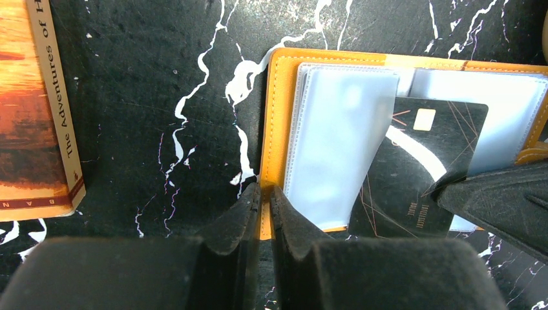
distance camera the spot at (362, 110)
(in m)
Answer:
It's 0.139 meters away.
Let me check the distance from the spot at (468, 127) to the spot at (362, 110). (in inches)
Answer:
Straight line: 2.3 inches.
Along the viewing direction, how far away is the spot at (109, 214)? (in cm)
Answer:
Somewhere near 13.7 centimeters.
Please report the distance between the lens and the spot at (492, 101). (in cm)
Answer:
Its depth is about 14.4 centimeters.
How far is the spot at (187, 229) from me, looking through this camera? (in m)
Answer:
Maybe 0.151 meters.
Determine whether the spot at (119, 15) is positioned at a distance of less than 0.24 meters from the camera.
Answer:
Yes
